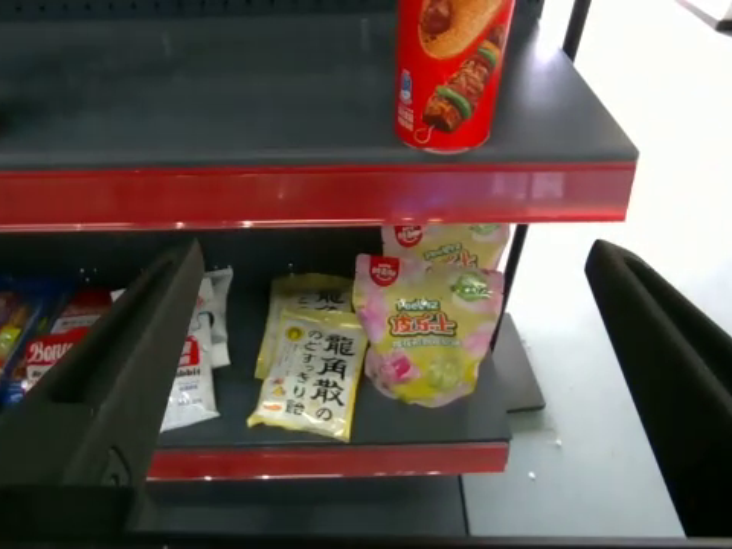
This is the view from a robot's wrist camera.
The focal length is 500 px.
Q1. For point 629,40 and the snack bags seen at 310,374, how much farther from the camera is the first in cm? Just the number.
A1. 190.4

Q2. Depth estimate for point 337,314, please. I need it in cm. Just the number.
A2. 74.3

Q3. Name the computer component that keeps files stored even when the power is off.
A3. A hard drive or SSD

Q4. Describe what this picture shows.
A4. A robot gripper's open dark fingers frame a dark store-style shelf with red edges, which holds colourful bags of packaged snacks or sweets below and a red can above.

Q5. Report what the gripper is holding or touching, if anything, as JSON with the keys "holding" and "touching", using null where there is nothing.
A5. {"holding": null, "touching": null}

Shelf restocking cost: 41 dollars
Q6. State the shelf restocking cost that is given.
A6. The shelf restocking cost is 41 dollars.

